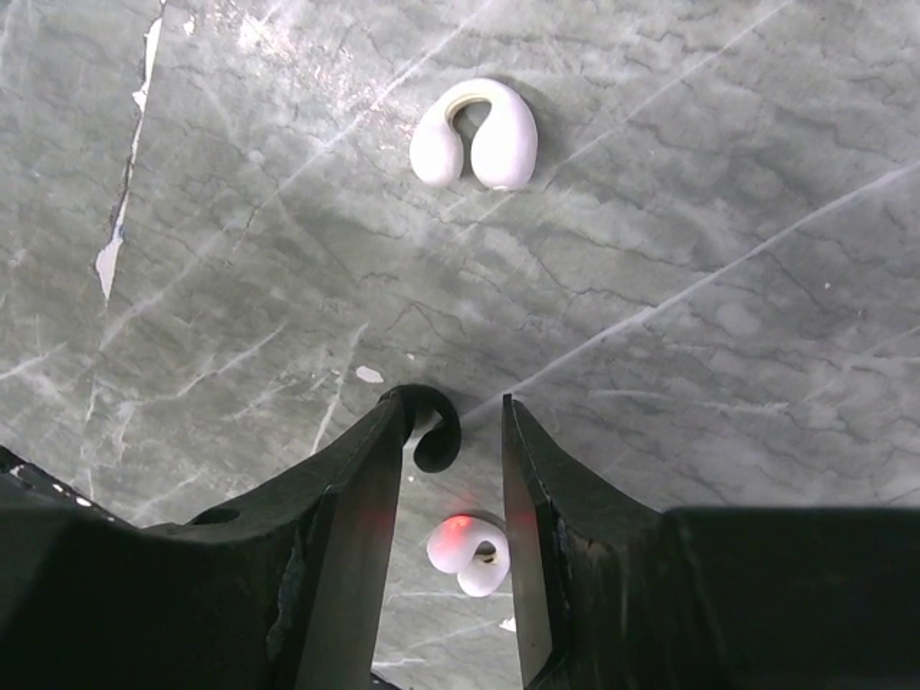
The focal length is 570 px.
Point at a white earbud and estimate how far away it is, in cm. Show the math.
Pixel: (472, 557)
Opposite edges: (440, 524), (504, 578)
Size in pixels = sqrt((504 - 440)^2 + (578 - 524)^2) = 84 px
Actual size: about 2.7 cm
Depth = focal length * actual size / size in pixels = 570 * 2.7 / 84 = 18.3 cm
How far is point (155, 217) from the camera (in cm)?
15.8
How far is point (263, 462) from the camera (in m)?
0.193
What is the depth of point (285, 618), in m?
0.062
